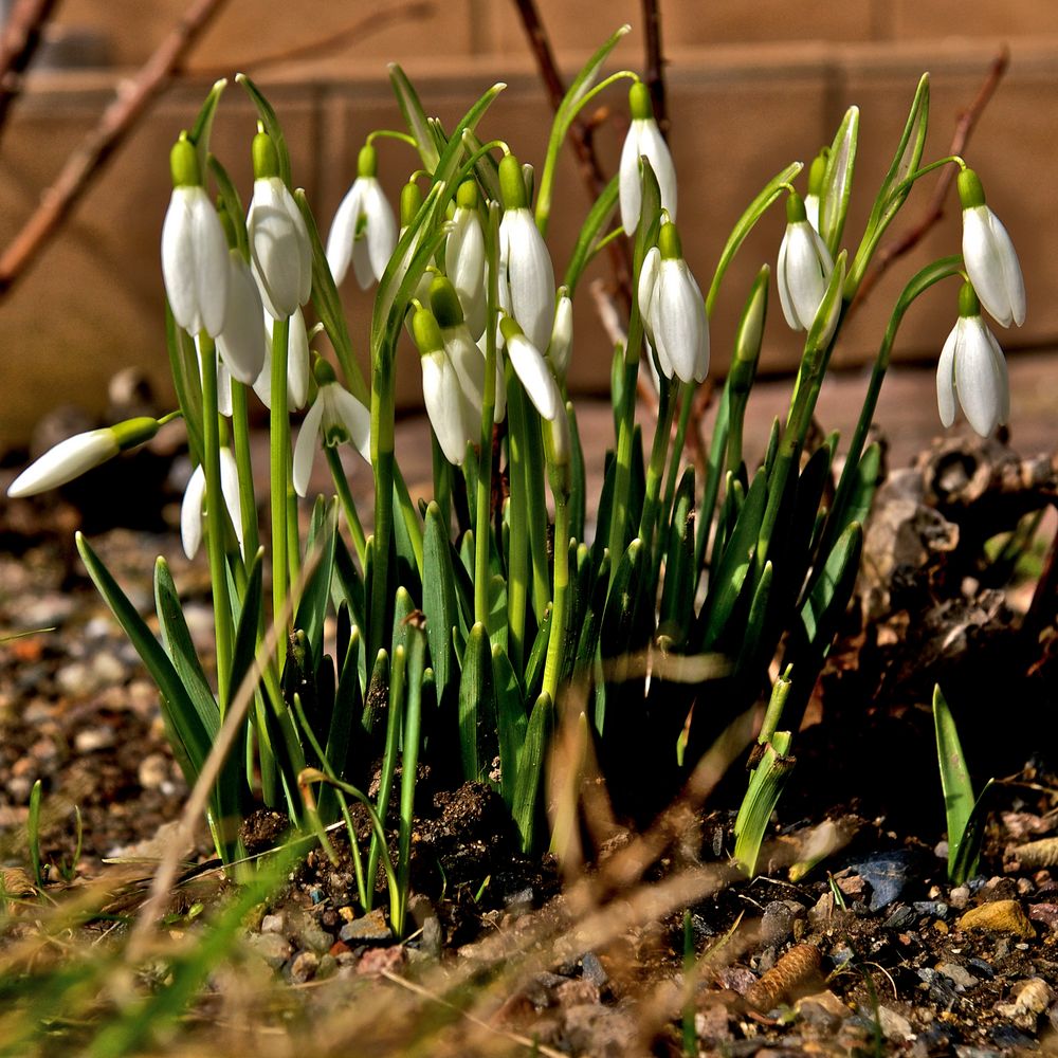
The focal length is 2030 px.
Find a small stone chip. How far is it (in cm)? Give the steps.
Position in the image: (998, 918)
Opposite edges: (963, 915), (1031, 923)
Size in pixels = √((1031 - 963)² + (923 - 915)²) = 68 px
True size ≈ 1.2 cm
Distance = focal length × true size / size in pixels = 2030 × 1.2 / 68 = 35.8 cm
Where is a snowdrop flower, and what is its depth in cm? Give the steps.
Position in the image: (523, 260)
Opposite edges: (508, 154), (537, 353)
Size in pixels = √((537 - 508)² + (353 - 154)²) = 201 px
True size ≈ 3.1 cm
Distance = focal length × true size / size in pixels = 2030 × 3.1 / 201 = 31.3 cm
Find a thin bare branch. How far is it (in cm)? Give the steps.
Position in the image: (942, 182)
Opposite edges: (855, 307), (1009, 51)
Size in pixels = √((1009 - 855)² + (307 - 51)²) = 299 px
True size ≈ 7.1 cm
Distance = focal length × true size / size in pixels = 2030 × 7.1 / 299 = 48.2 cm
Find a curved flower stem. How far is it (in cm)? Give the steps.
Position in the image: (487, 434)
Opposite edges: (480, 621), (493, 202)
Size in pixels = √((493 - 480)² + (621 - 202)²) = 419 px
True size ≈ 7.0 cm
Distance = focal length × true size / size in pixels = 2030 × 7.0 / 419 = 33.9 cm
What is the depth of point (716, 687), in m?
0.36
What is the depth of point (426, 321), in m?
0.32
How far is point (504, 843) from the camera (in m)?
0.35
